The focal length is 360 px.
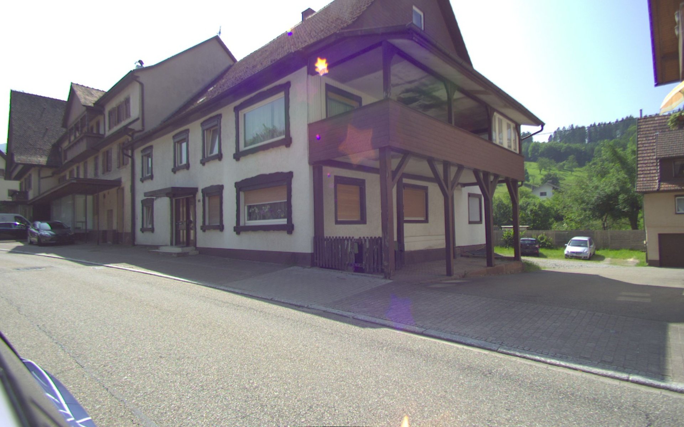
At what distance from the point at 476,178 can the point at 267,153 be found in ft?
30.0

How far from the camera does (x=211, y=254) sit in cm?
1370

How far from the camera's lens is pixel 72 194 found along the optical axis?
24569 mm

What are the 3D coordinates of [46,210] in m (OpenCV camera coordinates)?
(-28.19, -0.13, 34.49)

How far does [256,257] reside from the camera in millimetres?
11687

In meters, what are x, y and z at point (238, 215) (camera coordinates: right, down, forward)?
(-3.39, 0.11, 12.34)

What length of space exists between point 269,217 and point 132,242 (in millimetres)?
12097

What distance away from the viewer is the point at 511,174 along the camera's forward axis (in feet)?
45.7

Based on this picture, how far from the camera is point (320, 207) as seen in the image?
32.6ft

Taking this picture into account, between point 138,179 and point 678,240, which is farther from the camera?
point 678,240

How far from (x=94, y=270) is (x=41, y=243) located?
46.2ft

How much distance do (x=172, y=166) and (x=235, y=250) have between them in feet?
21.6

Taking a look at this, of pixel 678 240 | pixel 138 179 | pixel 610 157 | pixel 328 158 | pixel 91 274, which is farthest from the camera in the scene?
pixel 610 157

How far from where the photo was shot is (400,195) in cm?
1298

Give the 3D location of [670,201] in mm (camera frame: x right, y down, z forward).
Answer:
(23881, -718, 25429)

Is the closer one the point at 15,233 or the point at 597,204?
the point at 15,233

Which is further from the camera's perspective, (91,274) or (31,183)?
(31,183)

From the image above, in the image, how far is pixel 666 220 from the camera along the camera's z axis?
25.6 m

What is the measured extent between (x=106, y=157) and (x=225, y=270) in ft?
63.2

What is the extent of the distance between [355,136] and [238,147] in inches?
210

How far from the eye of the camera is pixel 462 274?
1085 centimetres

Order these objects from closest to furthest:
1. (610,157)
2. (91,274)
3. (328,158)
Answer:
1. (328,158)
2. (91,274)
3. (610,157)

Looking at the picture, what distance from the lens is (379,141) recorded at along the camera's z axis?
26.9ft
